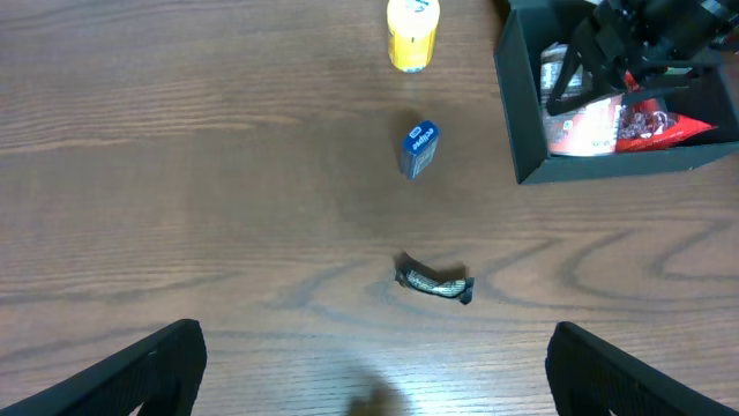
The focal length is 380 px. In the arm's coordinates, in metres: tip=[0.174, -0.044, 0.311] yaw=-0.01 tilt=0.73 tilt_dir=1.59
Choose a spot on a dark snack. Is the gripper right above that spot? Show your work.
Dark snack: at (447, 283)
Where the gripper would land: (379, 320)
Gap right in the picture ≈ 0.070 m
Gap up in the picture ≈ 0.038 m
Picture right, in the arm's axes = (cos(yaw), sin(yaw)) = (cos(-0.01), sin(-0.01)) = (1.000, -0.010)
Picture up, in the arm's axes = (-sin(yaw), cos(yaw)) = (0.010, 1.000)
Move = gap right · picture right + gap up · picture up = 0.070 · (1.000, -0.010) + 0.038 · (0.010, 1.000) = (0.070, 0.037) m
Goal = tip + move = (0.174, -0.044) + (0.070, 0.037) = (0.244, -0.007) m
Length of the move = √(0.070² + 0.037²) = 0.079 m
Lined up (within 0.02 m)? 0.079 ≥ 0.02, so no
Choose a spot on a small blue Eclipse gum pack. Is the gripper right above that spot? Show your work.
Small blue Eclipse gum pack: at (422, 139)
Where the gripper would land: (379, 320)
Gap right in the picture ≈ 0.043 m
Gap up in the picture ≈ 0.174 m
Picture right, in the arm's axes = (cos(yaw), sin(yaw)) = (cos(-0.01), sin(-0.01)) = (1.000, -0.010)
Picture up, in the arm's axes = (-sin(yaw), cos(yaw)) = (0.010, 1.000)
Move = gap right · picture right + gap up · picture up = 0.043 · (1.000, -0.010) + 0.174 · (0.010, 1.000) = (0.045, 0.174) m
Goal = tip + move = (0.174, -0.044) + (0.045, 0.174) = (0.219, 0.130) m
Length of the move = √(0.045² + 0.174²) = 0.180 m
Lined up (within 0.02 m)? 0.180 ≥ 0.02, so no
